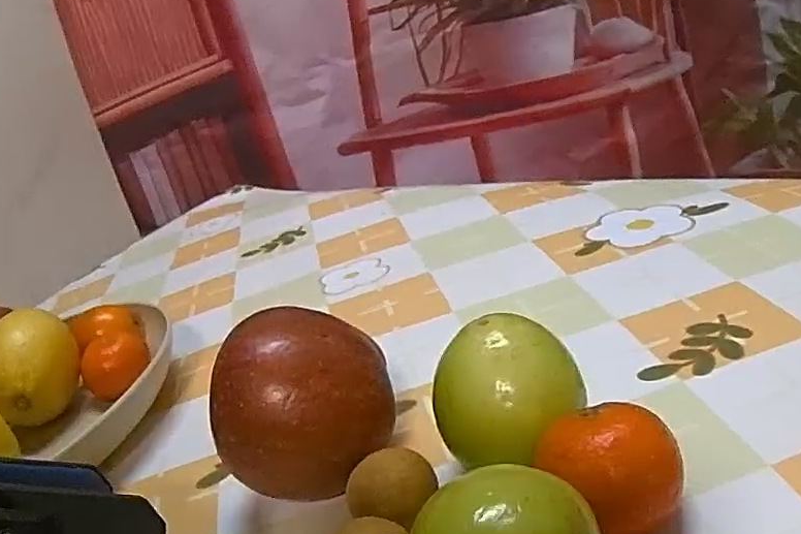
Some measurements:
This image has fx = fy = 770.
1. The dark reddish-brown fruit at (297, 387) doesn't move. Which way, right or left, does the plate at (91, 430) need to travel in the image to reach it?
right
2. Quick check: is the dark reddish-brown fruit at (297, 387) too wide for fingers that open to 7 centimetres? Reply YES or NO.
NO
